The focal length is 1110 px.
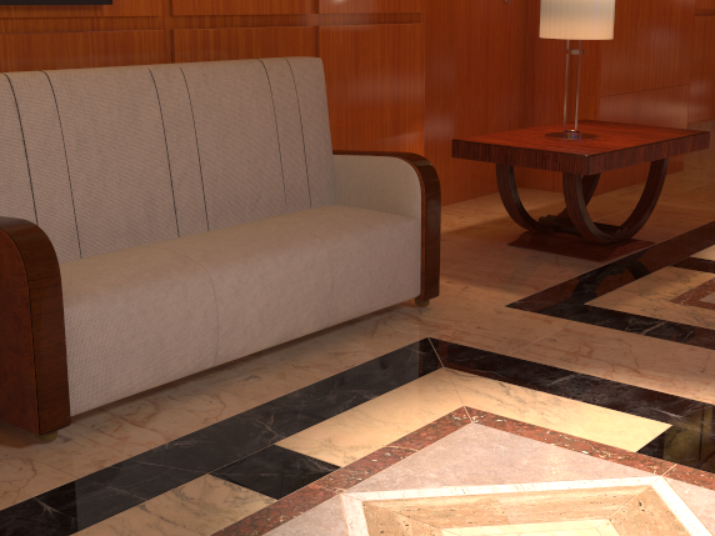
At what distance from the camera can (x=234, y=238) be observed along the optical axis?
3639 millimetres

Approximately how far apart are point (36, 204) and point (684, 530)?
205 centimetres

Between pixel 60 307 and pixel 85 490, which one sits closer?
pixel 85 490

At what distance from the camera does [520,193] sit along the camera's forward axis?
670cm

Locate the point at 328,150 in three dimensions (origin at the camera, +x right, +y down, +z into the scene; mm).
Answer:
(-113, -458, 4326)

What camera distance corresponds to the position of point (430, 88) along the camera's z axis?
19.7 feet

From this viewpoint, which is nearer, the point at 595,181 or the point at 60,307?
the point at 60,307

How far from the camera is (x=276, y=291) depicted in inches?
140

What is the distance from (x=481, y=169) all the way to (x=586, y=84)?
80 cm

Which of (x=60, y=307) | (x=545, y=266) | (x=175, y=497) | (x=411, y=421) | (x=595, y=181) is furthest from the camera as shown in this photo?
(x=595, y=181)

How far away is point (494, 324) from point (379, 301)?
1.44 ft

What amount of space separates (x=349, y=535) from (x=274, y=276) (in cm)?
122

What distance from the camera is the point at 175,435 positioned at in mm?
3075

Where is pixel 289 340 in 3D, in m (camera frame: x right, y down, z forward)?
(-0.22, 0.24, 3.69)

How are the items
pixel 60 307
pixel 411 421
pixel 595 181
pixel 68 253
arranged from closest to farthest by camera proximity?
pixel 60 307 < pixel 411 421 < pixel 68 253 < pixel 595 181

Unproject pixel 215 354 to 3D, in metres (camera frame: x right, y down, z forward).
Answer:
(-0.43, 0.26, 3.41)

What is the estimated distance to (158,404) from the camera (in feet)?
10.8

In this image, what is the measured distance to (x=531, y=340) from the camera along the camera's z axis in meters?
3.88

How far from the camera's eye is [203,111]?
12.5 ft

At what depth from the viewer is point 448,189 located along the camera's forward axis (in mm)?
6291

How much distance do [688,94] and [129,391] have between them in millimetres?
5373

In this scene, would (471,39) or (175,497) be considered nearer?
(175,497)

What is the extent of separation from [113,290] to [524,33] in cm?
419
